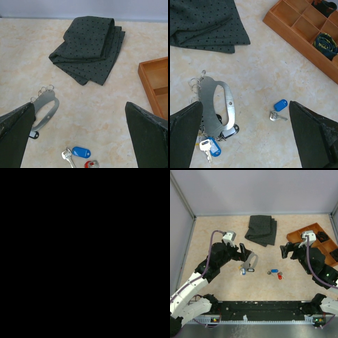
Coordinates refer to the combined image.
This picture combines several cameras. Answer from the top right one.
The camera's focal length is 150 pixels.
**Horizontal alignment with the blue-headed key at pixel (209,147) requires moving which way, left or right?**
Left.

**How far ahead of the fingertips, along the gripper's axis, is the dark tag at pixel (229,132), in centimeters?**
6.0 centimeters.

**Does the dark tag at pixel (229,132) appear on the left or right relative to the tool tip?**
Left.

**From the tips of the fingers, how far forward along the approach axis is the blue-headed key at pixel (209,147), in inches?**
0.9 inches.

